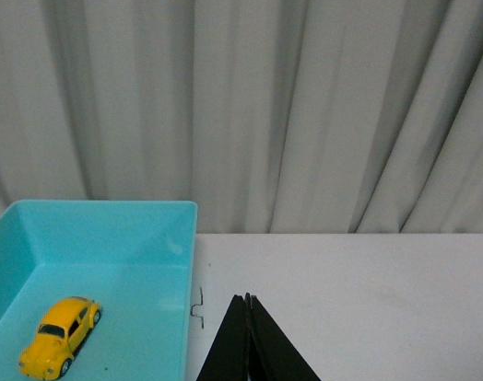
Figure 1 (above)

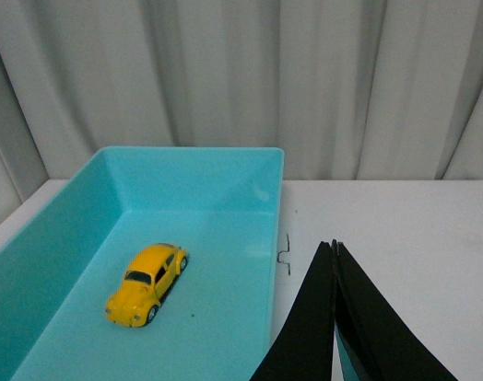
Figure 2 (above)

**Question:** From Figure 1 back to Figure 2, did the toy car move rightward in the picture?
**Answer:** yes

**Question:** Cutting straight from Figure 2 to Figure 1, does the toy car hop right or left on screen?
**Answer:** left

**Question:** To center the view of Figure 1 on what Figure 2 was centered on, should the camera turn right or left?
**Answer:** left

